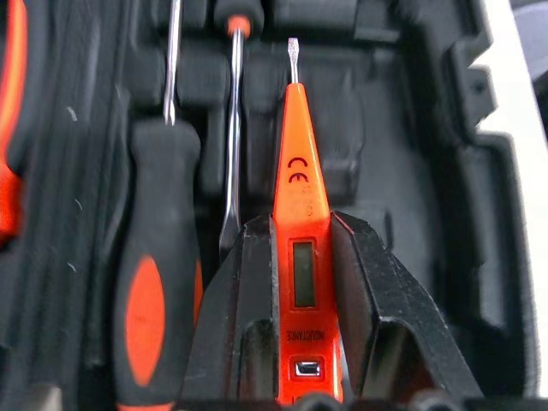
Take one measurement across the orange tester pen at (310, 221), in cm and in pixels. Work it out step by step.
Real size ≈ 1.6 cm
Endpoints: (274, 222), (330, 221)
Apparent size = √((330 - 274)² + (222 - 221)²) = 56 px
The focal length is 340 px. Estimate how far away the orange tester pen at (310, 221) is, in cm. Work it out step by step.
Depth = focal length · real size / apparent size = 340 · 1.6 / 56 = 9.7 cm
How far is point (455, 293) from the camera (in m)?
0.121
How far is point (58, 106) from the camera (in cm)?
10.5
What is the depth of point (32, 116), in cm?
10.4
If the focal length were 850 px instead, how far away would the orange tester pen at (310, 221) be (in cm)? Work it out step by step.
Depth = focal length · real size / apparent size = 850 · 1.6 / 56 = 24.3 cm
